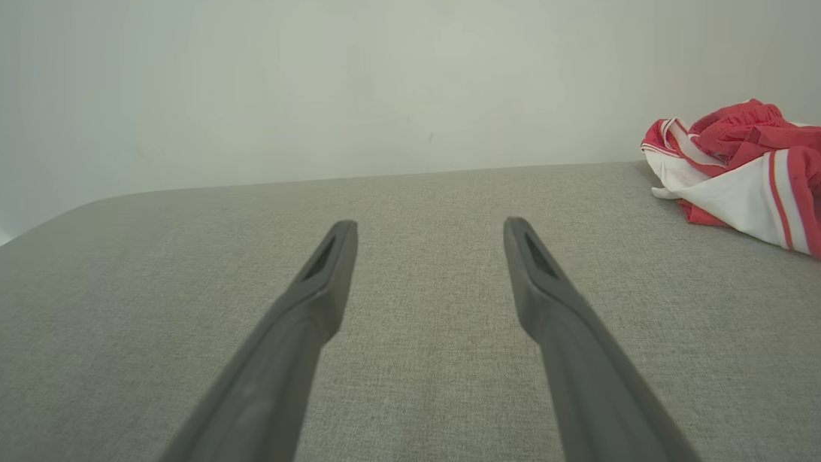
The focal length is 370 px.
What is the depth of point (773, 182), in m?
0.261
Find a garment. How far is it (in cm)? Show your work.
Location: (815, 186)
Opposite edges: (771, 242), (804, 126)
Size in the image = √((804 - 771)² + (242 - 126)²) = 121 px
Real size ≈ 8.8 cm
Distance from the camera = focal length × real size / size in the image = 370 × 8.8 / 121 = 26.9 cm
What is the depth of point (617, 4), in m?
0.516
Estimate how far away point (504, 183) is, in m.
0.418
